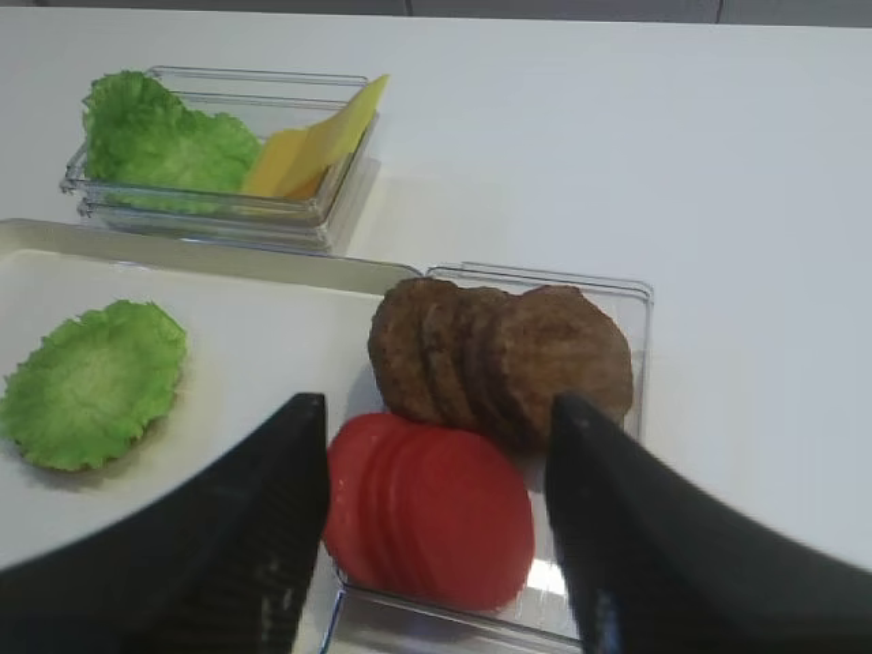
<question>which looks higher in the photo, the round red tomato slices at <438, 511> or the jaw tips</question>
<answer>The jaw tips are higher in the photo.</answer>
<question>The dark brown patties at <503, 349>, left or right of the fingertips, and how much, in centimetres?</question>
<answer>For the dark brown patties at <503, 349>: 3.4 cm right.</answer>
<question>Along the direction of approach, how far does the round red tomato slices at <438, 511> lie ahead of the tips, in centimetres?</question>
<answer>Around 14.6 cm forward.</answer>
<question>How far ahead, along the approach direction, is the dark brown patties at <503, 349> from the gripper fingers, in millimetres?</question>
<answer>201 mm forward.</answer>
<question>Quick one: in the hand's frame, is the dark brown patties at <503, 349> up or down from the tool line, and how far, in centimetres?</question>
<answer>The up/down move of the end effector in its own frame that lines it up with the dark brown patties at <503, 349> is 7.7 cm down.</answer>
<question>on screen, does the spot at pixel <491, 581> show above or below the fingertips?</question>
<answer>The spot at pixel <491, 581> appears below the fingertips in the frame.</answer>
